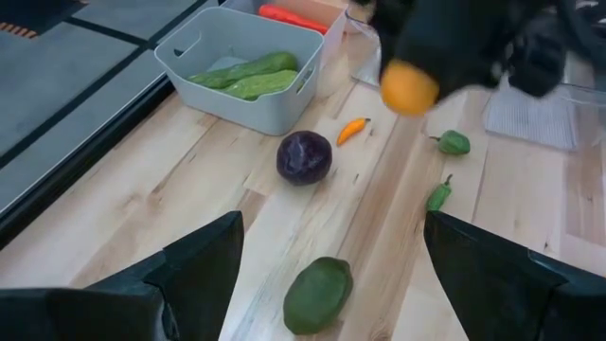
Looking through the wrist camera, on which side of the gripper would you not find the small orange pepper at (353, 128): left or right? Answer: left
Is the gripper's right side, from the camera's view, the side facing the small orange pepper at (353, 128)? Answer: yes
